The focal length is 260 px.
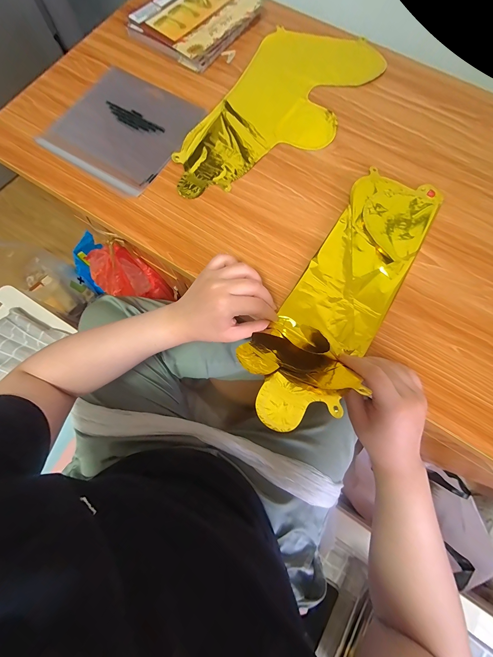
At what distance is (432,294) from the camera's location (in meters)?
0.341

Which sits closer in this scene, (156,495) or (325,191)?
(156,495)

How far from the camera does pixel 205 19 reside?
1.467ft

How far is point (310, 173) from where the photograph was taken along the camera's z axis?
394 mm

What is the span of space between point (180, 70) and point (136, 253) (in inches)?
12.78

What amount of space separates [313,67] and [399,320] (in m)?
0.445

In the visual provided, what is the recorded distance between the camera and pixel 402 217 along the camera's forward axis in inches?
14.68

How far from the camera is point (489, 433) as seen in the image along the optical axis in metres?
0.301

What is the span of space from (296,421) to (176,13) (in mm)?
691

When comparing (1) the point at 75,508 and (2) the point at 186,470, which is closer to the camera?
(1) the point at 75,508

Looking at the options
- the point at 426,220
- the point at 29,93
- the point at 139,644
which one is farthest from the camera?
the point at 29,93

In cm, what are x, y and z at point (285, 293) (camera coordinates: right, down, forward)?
(5.3, -4.7, 34.6)

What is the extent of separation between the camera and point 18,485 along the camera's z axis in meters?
0.217

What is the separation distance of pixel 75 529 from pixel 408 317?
417 mm

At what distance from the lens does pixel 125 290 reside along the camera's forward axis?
583 mm

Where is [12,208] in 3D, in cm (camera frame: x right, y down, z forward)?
(-116.4, -59.8, 127.8)

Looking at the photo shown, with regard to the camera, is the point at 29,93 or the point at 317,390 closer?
the point at 317,390

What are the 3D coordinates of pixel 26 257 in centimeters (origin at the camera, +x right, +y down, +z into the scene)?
(-91.2, -29.3, 106.2)

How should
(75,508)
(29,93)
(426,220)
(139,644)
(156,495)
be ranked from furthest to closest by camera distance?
(29,93) > (426,220) > (156,495) > (75,508) > (139,644)

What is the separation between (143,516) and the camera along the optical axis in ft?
0.874

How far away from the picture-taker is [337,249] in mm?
357

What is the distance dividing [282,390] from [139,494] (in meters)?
0.210

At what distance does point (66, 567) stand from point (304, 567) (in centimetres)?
40.5
